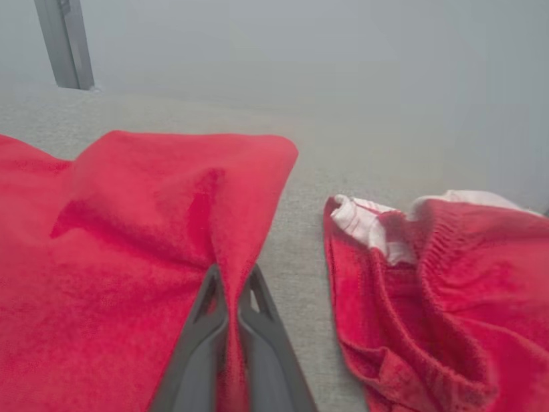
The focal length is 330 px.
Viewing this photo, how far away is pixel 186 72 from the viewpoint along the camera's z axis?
590mm

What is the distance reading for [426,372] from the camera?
12.5 cm

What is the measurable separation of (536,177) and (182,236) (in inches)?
32.43

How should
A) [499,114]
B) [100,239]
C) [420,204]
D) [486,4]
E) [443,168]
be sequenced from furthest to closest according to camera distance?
[499,114]
[486,4]
[443,168]
[420,204]
[100,239]

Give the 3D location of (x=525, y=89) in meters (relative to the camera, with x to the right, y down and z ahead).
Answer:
(0.416, -0.192, 0.620)

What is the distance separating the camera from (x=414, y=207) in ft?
0.587

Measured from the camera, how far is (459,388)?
4.48 inches

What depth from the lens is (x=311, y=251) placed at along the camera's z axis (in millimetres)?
202

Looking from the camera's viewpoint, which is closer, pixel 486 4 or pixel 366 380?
pixel 366 380

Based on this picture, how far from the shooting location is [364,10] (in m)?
0.545

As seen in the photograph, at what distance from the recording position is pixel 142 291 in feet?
0.391

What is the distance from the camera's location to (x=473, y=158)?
0.704m

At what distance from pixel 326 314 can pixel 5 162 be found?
0.187 meters

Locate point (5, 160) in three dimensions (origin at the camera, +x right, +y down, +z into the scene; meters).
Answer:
(-0.143, -0.026, 0.160)

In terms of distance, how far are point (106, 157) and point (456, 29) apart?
0.597 m

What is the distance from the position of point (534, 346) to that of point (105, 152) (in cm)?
20.1

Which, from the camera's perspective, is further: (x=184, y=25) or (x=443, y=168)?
(x=184, y=25)

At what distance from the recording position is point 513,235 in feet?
0.618

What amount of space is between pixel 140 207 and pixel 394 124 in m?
0.607

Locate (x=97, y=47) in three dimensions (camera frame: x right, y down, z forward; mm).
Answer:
(-306, -274, 559)

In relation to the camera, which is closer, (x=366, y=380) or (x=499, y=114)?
(x=366, y=380)

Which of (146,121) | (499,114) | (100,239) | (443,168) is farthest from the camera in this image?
(499,114)

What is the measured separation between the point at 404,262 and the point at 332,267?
41 millimetres
